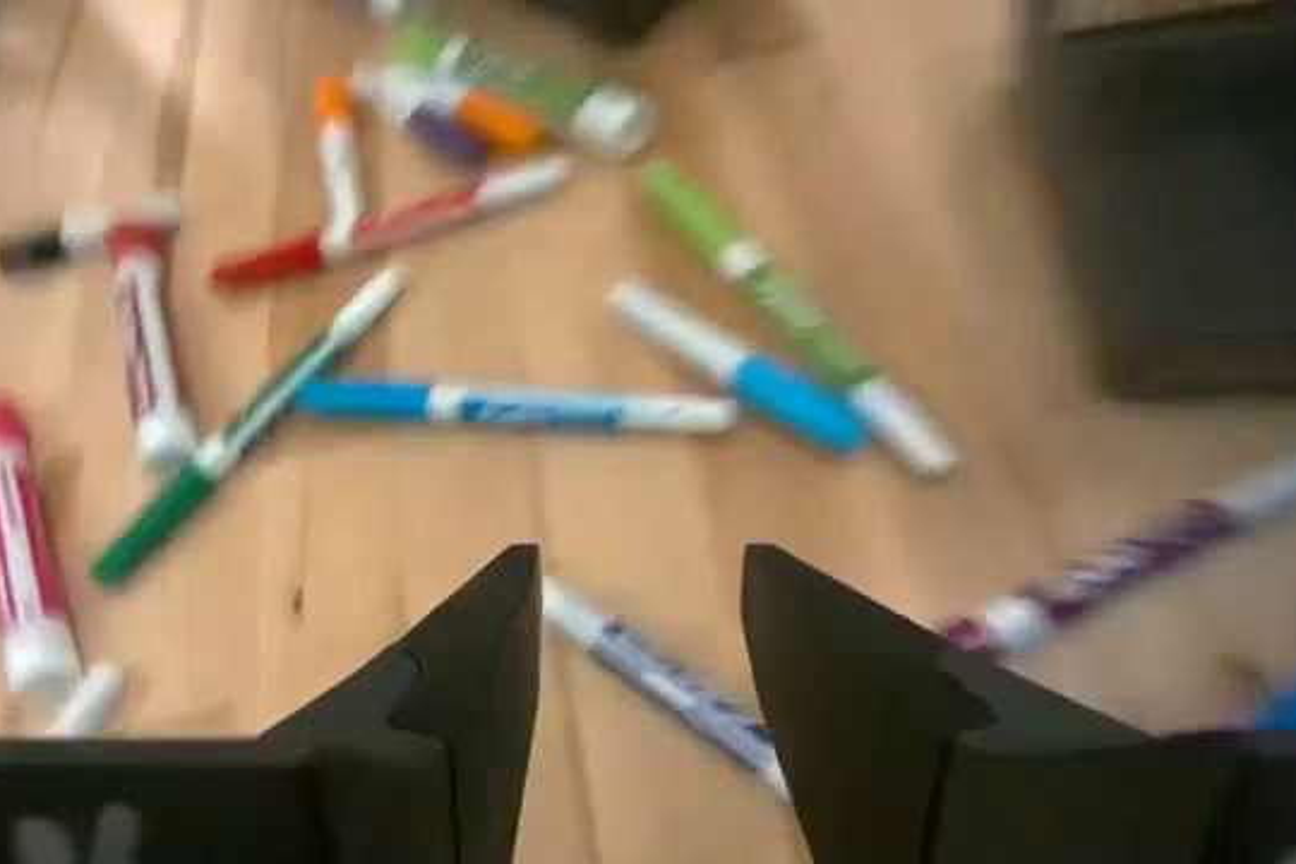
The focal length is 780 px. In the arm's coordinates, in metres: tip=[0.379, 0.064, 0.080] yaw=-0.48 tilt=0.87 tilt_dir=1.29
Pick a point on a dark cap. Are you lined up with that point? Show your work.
Dark cap: at (30, 250)
Where the gripper would land if lowered vertically: (692, 686)
Error right in the picture ≈ -0.261 m
Error up in the picture ≈ 0.183 m
Picture right, in the arm's axes = (cos(yaw), sin(yaw)) = (cos(-0.48), sin(-0.48)) = (0.887, -0.462)
Picture up, in the arm's axes = (-sin(yaw), cos(yaw)) = (0.462, 0.887)
Move = error right × picture right + error up × picture up = -0.261 × (0.887, -0.462) + 0.183 × (0.462, 0.887) = (-0.147, 0.283) m
New position = tip + move = (0.379, 0.064) + (-0.147, 0.283) = (0.232, 0.347) m
Length of the move = √((-0.147)² + 0.283²) = 0.319 m
Lined up (within 0.02 m)? 0.319 ≥ 0.02, so no
